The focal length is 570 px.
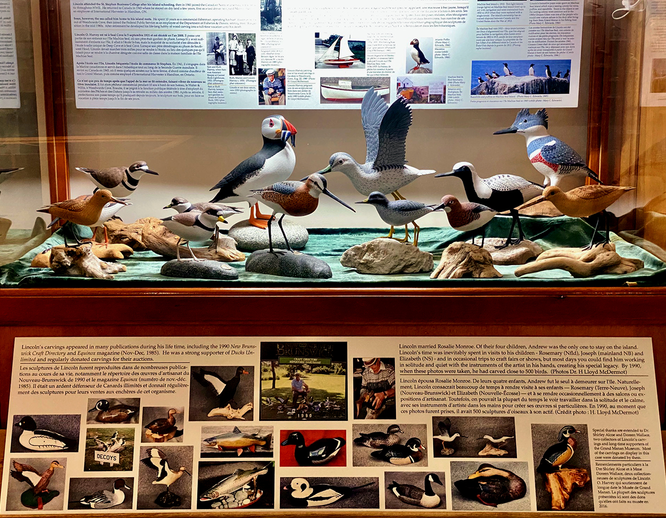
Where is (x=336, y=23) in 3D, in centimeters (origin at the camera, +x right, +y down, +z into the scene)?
(1, -71, 170)

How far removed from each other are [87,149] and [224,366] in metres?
0.81

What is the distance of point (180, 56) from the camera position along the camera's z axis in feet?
5.51

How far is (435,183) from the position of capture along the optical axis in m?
1.80

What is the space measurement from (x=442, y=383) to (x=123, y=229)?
1154 millimetres

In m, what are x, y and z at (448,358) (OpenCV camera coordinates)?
(0.33, 0.28, 1.61)

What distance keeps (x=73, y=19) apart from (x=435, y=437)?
5.30 ft

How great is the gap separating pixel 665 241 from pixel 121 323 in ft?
5.44

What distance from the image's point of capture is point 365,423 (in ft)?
5.13

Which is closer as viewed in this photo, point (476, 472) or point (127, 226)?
point (476, 472)

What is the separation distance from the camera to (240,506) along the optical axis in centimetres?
150

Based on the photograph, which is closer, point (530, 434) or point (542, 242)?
point (530, 434)

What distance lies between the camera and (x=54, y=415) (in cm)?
157

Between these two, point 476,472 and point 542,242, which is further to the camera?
point 542,242

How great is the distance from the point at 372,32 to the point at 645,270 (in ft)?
3.60

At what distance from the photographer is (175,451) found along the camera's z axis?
1536 millimetres

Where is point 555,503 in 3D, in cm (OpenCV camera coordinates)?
(59, 65, 149)

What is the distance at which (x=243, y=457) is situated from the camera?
1536mm

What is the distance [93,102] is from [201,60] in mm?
361

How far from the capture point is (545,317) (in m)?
1.62

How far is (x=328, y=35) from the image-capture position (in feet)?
5.60
